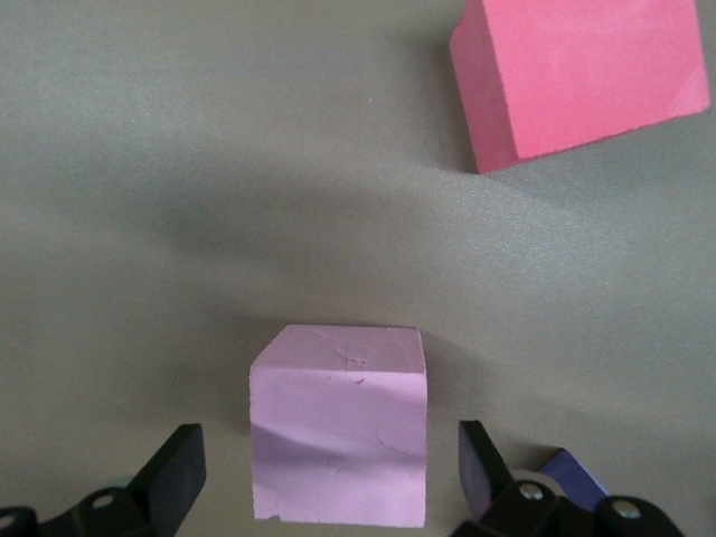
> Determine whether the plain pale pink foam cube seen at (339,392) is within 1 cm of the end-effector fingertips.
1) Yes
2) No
2) No
